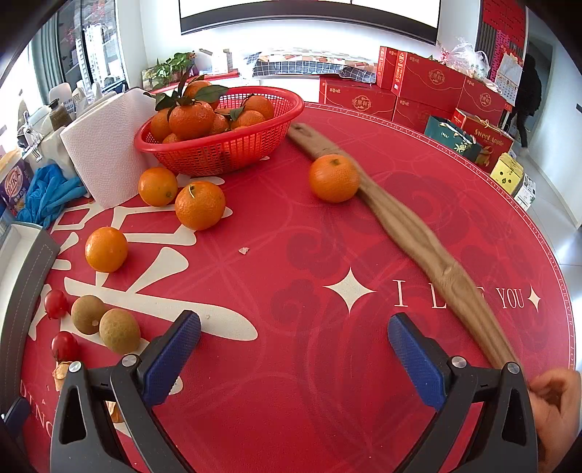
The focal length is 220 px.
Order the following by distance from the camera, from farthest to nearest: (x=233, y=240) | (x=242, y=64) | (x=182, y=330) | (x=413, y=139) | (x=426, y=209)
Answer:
1. (x=242, y=64)
2. (x=413, y=139)
3. (x=426, y=209)
4. (x=233, y=240)
5. (x=182, y=330)

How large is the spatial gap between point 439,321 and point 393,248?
0.058 metres

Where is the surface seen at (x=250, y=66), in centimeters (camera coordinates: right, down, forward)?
(-26.7, -113.1, 103.6)

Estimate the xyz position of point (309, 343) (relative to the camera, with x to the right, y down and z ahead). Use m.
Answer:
(0.008, 0.049, 0.107)

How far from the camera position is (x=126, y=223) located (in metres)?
0.157

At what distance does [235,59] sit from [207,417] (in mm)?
1858

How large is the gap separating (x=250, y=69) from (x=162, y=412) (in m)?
1.553

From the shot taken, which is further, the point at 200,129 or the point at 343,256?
the point at 200,129

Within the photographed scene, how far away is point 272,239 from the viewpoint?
0.480 ft

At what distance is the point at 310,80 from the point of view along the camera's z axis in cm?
109.3

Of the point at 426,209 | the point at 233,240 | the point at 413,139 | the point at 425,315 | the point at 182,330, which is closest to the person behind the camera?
the point at 182,330

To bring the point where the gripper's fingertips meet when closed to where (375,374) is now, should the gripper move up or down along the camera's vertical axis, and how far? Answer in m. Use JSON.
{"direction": "down", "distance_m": 0.028}

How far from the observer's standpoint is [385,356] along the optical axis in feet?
0.334

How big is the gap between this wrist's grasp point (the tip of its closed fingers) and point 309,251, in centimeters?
3.7

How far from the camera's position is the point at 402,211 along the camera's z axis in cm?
15.3

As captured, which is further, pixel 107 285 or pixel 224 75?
pixel 224 75

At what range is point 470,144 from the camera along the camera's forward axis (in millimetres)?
733

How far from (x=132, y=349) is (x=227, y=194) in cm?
13.4

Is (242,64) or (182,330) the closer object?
(182,330)

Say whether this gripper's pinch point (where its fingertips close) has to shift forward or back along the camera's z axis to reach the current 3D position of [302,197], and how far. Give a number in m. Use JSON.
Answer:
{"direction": "forward", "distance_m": 0.042}

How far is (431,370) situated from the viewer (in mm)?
61

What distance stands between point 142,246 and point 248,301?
0.322 ft

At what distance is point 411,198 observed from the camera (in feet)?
0.576

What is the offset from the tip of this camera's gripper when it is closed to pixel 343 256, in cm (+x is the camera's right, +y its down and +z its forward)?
(3.1, -3.1, 1.0)

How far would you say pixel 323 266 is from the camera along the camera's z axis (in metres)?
0.135

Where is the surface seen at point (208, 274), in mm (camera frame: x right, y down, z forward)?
(-52, 16, 130)

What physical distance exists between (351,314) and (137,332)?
0.120m
